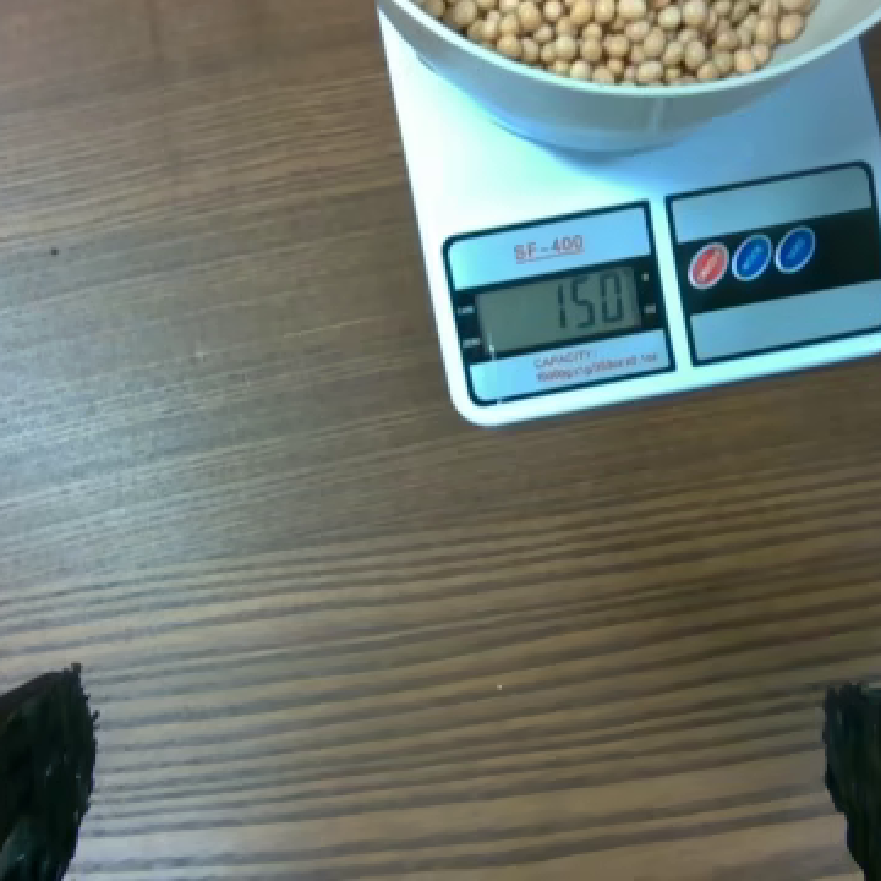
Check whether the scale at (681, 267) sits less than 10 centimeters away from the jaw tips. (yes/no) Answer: No
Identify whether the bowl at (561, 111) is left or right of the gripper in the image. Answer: right
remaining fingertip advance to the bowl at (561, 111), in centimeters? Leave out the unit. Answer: 13.6
